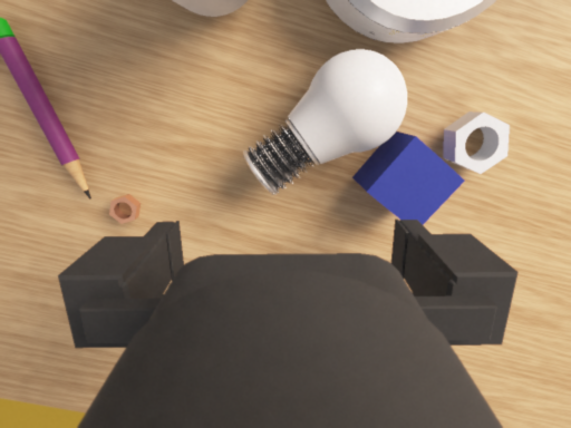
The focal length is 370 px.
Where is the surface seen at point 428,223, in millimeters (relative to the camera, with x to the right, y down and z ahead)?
(79, 5, 204)

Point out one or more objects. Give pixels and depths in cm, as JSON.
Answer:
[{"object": "bulb", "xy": [334, 117], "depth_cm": 14.8}, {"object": "pen", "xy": [40, 104], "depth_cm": 17.1}, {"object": "nut", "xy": [119, 214], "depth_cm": 19.2}, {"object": "block", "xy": [408, 177], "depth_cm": 16.4}]

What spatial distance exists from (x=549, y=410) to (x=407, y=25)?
265mm

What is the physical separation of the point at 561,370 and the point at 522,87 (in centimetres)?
18.3

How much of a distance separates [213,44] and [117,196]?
9.1cm

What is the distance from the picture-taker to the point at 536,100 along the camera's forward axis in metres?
0.19

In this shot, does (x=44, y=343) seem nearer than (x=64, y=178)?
No

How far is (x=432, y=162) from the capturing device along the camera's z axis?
16.2 cm

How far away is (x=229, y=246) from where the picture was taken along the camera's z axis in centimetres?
20.4

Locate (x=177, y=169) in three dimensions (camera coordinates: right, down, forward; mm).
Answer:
(-55, -23, 190)

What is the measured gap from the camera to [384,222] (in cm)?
20.3

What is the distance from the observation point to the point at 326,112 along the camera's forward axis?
14.9 cm

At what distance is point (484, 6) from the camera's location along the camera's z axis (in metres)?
0.14

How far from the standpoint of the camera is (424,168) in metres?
0.16

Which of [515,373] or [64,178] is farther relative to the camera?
[515,373]

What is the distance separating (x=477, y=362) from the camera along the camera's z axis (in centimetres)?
23.4

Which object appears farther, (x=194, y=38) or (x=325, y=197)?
(x=325, y=197)

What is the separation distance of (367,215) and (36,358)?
0.21m
